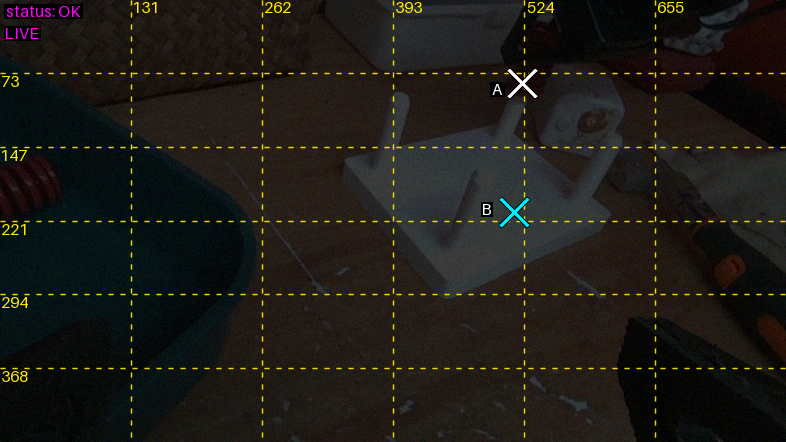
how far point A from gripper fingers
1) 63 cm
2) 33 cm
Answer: 2) 33 cm
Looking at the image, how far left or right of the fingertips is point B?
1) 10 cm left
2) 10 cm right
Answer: 2) 10 cm right
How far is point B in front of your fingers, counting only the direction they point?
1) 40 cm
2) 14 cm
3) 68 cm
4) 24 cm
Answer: 4) 24 cm
